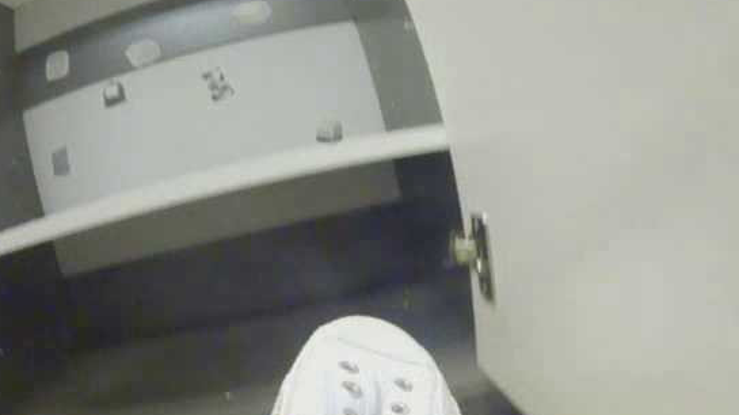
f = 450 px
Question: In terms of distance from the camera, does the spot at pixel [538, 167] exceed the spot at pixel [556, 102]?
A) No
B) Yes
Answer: B

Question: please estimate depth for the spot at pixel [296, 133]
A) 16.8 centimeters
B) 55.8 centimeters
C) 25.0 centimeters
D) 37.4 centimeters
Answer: B

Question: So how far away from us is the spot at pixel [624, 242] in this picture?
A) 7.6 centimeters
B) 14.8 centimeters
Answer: B

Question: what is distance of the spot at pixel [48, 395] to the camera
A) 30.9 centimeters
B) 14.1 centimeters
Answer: A

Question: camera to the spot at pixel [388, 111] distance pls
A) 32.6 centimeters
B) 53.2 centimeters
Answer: B

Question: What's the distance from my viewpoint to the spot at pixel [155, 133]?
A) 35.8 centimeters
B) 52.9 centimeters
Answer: B

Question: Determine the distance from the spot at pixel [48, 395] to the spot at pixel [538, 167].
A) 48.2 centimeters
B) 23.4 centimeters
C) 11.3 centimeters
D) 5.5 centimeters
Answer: A

